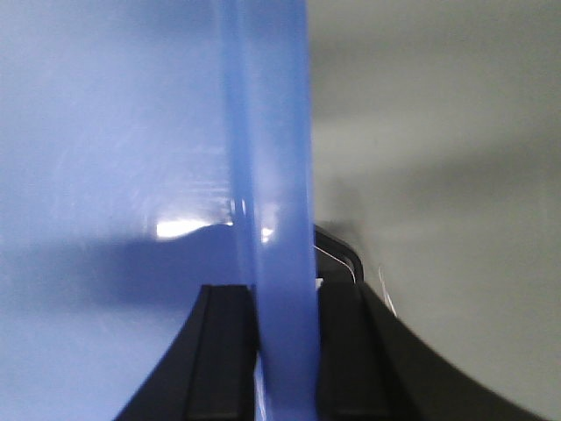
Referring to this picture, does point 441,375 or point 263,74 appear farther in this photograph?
point 263,74

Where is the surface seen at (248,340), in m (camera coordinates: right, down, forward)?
(-0.006, 0.030, 0.088)

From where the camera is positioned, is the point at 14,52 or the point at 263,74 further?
the point at 14,52

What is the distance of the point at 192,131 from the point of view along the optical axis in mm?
140

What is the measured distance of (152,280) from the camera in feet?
0.479

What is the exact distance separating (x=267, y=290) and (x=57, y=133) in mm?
93

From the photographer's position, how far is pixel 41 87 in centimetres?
14.0

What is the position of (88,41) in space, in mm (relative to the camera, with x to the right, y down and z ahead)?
(-62, -50, 138)

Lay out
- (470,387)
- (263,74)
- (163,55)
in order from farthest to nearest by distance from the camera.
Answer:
(163,55), (263,74), (470,387)

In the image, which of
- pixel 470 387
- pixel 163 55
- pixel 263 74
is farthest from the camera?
pixel 163 55

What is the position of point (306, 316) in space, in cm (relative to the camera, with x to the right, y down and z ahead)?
(0.6, 2.7, 9.6)

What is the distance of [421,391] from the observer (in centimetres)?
6.8

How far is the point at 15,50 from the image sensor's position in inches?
5.53

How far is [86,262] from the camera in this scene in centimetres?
14.5

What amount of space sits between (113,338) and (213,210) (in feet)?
0.189

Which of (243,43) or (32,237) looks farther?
(32,237)

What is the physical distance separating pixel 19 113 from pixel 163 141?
5.0cm

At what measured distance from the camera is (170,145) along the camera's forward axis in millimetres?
140

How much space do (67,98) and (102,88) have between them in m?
0.012

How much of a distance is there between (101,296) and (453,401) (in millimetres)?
120

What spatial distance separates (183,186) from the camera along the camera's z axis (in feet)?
0.466

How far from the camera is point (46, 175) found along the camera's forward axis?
0.142 meters
